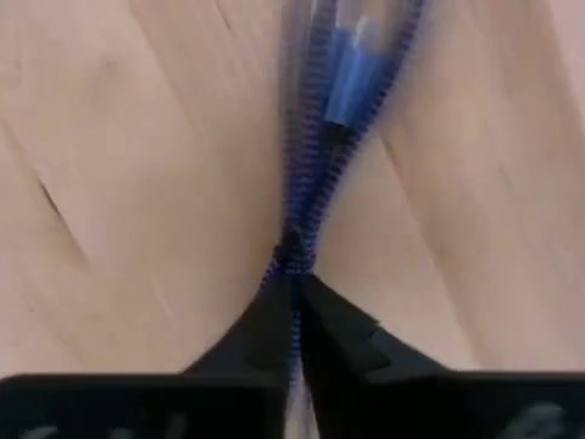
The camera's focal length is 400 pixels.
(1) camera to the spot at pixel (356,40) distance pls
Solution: Around 10.4 cm
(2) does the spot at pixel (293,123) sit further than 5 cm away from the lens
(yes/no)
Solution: Yes
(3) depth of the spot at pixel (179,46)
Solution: Around 10.3 cm
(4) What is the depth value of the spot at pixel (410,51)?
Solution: Around 10.6 cm
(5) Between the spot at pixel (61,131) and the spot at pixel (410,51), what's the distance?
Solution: Around 9.7 cm
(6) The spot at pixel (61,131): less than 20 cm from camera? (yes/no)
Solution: Yes
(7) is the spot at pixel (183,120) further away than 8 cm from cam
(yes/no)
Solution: Yes
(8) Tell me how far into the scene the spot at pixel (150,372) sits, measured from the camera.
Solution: Around 12.1 cm
